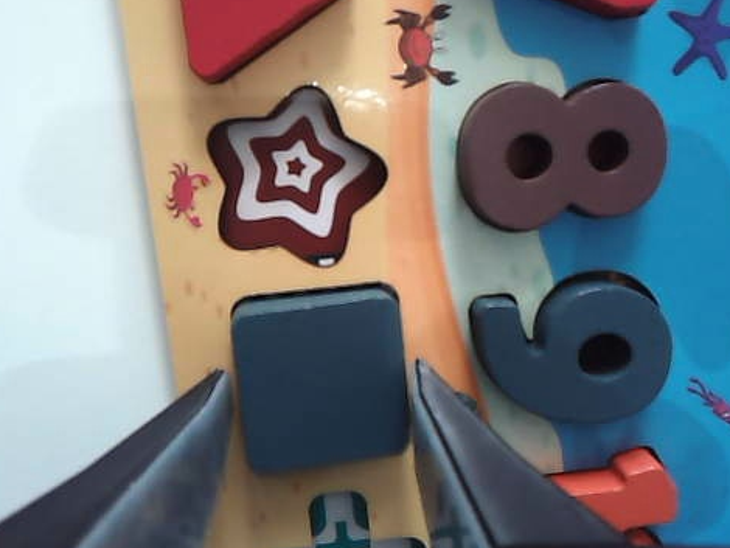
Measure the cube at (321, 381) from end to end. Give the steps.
True size ~ 3.2 cm
Edge pixels: (312, 291), (330, 464)
Size in pixels = sqrt((330 - 312)**2 + (464 - 291)**2) = 174 px
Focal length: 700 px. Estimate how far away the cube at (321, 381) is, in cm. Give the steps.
Distance from the camera = focal length * true size / size in pixels = 700 * 3.2 / 174 = 12.9 cm
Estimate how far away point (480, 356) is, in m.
0.141
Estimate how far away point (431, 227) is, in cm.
13.9
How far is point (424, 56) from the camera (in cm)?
13.3
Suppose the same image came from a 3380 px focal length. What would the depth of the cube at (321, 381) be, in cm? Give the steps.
Distance from the camera = focal length * true size / size in pixels = 3380 * 3.2 / 174 = 62.2 cm
